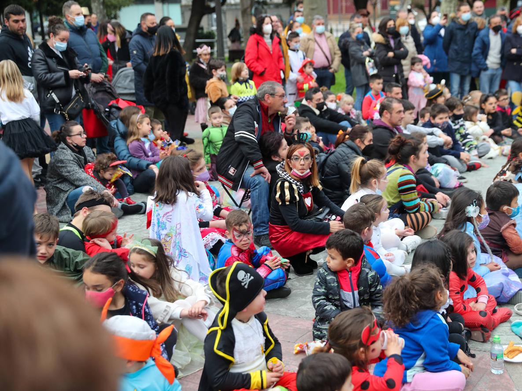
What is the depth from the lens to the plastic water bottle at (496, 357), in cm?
410.2
